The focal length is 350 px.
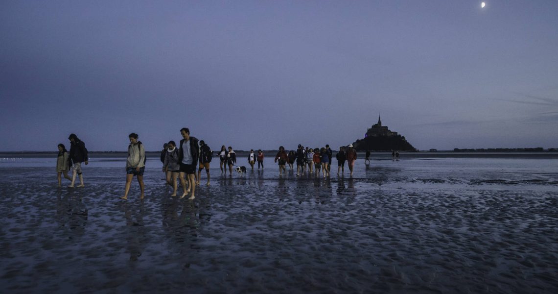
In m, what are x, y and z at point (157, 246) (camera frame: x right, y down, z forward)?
(-2.11, 1.73, 6.16)

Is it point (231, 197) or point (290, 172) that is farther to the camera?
point (290, 172)

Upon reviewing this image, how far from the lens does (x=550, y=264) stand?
16.9 ft

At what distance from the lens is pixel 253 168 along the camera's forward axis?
111ft

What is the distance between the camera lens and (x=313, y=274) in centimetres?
479

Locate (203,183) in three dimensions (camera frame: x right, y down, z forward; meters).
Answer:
(-3.89, 1.91, 18.34)

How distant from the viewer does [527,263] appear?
17.1ft

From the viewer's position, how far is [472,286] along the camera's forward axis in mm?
4371

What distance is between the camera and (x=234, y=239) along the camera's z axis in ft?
21.8

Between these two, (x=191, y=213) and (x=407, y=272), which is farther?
(x=191, y=213)

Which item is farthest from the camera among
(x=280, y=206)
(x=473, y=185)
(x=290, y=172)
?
(x=290, y=172)

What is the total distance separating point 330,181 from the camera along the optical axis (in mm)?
20016

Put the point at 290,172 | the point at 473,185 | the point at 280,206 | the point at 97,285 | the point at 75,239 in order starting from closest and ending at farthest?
1. the point at 97,285
2. the point at 75,239
3. the point at 280,206
4. the point at 473,185
5. the point at 290,172

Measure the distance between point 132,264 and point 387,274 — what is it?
3603 millimetres

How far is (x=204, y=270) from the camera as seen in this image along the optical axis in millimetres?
4926

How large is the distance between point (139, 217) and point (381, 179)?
50.9ft

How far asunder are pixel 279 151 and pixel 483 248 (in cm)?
1955

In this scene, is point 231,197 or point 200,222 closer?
point 200,222

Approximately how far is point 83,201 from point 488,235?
458 inches

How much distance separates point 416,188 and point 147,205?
11301 mm

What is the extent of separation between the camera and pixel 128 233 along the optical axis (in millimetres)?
7086

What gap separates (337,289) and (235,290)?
4.01 ft

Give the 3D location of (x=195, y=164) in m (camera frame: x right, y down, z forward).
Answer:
(-2.95, 0.63, 12.46)
